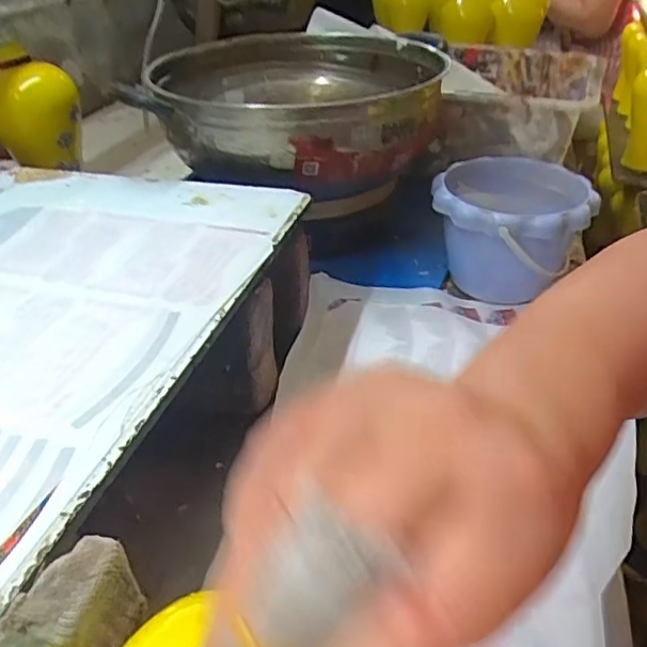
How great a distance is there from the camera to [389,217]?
711 millimetres

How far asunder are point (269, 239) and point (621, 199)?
34.53 inches

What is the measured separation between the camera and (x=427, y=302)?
2.016 feet

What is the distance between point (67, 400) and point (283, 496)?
0.766 feet

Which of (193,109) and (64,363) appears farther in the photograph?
(193,109)

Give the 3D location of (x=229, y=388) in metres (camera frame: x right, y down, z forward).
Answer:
(-0.075, 0.051, 0.481)

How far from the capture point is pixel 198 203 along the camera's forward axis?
1.758 ft

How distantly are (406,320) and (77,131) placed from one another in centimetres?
42.0

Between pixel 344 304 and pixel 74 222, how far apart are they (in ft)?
0.868

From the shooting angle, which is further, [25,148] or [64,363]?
[25,148]

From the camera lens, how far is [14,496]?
29.1cm

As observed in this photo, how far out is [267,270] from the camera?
1.531 ft

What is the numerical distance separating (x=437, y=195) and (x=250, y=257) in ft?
0.787

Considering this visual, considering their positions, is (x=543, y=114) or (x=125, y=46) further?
(x=125, y=46)

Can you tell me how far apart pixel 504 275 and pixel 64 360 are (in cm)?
41.1

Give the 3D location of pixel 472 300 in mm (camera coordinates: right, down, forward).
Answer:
(158, -24, 643)

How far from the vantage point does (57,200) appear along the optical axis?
0.561 m

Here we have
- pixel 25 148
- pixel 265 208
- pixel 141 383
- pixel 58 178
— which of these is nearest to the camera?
pixel 141 383

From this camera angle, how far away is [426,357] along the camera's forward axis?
1.811ft

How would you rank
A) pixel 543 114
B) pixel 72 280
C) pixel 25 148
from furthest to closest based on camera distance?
pixel 543 114, pixel 25 148, pixel 72 280

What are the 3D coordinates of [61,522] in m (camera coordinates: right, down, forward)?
(-0.120, 0.091, 0.279)

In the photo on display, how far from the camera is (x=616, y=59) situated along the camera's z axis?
79.34 inches

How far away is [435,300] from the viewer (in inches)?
24.46
